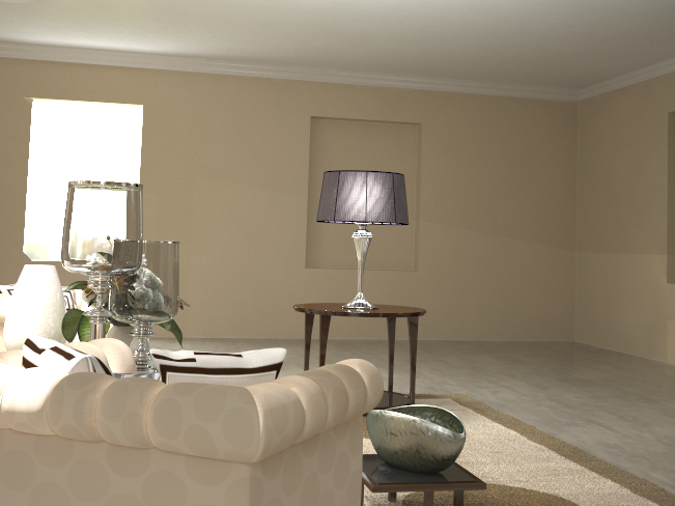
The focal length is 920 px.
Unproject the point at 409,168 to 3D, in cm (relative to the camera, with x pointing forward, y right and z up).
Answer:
(837, 66, 78)

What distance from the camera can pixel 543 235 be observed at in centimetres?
851

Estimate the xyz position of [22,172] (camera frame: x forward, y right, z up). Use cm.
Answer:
(751, -258, 66)

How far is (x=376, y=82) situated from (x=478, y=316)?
7.57 feet

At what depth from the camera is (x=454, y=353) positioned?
7334 mm

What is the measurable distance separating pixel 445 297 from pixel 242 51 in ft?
9.30

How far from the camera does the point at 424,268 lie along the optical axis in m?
8.27

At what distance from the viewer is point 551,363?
6.87 m

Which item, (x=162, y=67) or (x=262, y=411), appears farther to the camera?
(x=162, y=67)

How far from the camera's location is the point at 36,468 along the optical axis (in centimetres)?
189

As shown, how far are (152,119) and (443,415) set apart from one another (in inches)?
215

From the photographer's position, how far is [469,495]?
3.11 metres

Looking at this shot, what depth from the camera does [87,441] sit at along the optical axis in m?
1.85

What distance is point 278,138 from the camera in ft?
26.1

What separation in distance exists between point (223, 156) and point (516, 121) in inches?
108

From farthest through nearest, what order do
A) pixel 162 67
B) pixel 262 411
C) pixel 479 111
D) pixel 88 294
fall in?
pixel 479 111, pixel 162 67, pixel 88 294, pixel 262 411

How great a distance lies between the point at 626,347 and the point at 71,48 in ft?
17.2

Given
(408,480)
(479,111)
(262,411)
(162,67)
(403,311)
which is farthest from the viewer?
(479,111)

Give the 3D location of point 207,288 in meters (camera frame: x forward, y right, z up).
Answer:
(7.85, -1.10, -0.30)

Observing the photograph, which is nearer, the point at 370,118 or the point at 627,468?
the point at 627,468

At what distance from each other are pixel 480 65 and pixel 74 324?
4.86 metres

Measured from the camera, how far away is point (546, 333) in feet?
28.0

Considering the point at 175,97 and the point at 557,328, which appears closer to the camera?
the point at 175,97
